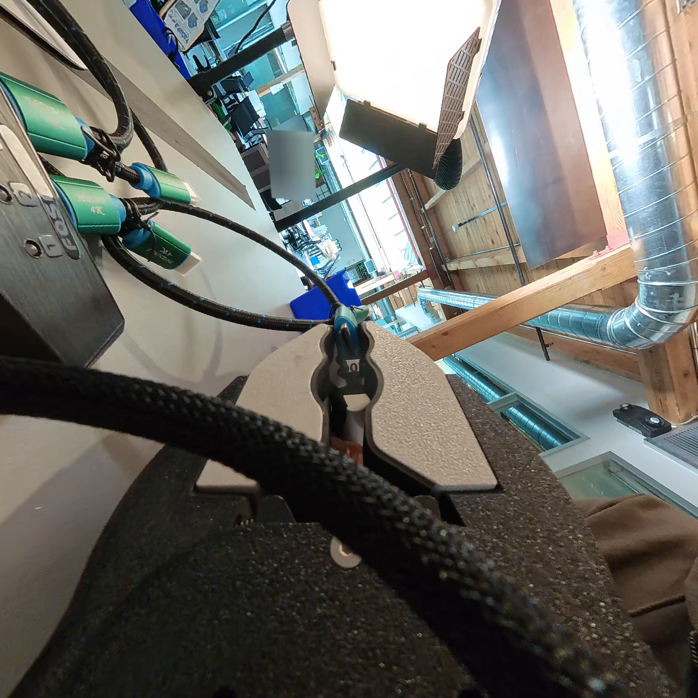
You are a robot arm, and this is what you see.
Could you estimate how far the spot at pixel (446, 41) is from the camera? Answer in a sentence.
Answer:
From the look of it, the spot at pixel (446, 41) is 1.3 feet from the camera.
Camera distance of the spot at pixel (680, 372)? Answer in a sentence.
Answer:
In this image, the depth of the spot at pixel (680, 372) is roughly 6.3 feet.
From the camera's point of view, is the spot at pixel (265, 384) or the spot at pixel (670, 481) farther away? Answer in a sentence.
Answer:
Of the two, the spot at pixel (670, 481) and the spot at pixel (265, 384), the farther is the spot at pixel (670, 481).
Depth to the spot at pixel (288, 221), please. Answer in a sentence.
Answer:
From the viewpoint of this photo, the spot at pixel (288, 221) is 5.0 feet away.
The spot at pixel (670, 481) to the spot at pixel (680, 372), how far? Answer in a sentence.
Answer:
The distance from the spot at pixel (670, 481) to the spot at pixel (680, 372) is 2.3 feet.
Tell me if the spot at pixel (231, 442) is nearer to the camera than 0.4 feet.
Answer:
Yes
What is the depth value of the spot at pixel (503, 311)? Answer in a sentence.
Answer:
In this image, the depth of the spot at pixel (503, 311) is roughly 6.0 feet.
